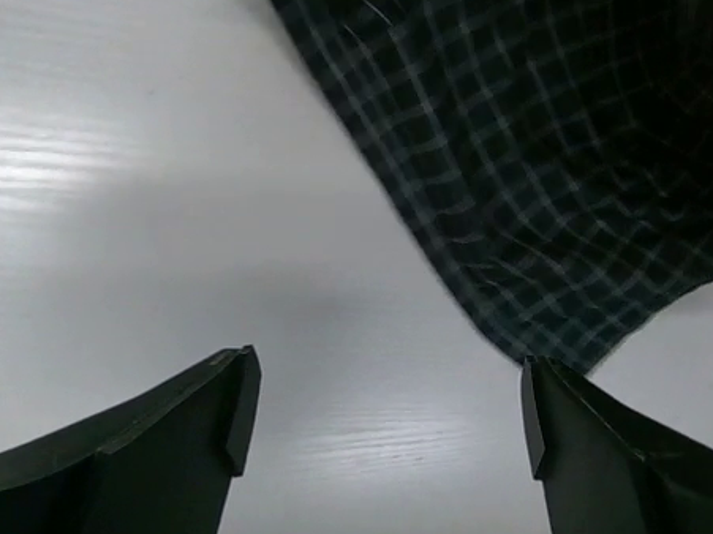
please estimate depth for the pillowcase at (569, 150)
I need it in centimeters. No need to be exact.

Depth: 34 centimeters.

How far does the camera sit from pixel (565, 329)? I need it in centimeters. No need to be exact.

Around 36 centimeters.

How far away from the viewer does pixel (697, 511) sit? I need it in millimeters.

The camera is 60 millimeters from pixel (697, 511).

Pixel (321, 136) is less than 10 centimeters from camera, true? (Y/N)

N

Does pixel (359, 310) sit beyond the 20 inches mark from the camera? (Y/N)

N

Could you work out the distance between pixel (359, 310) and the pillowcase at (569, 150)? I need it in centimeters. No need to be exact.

Roughly 15 centimeters in a straight line.

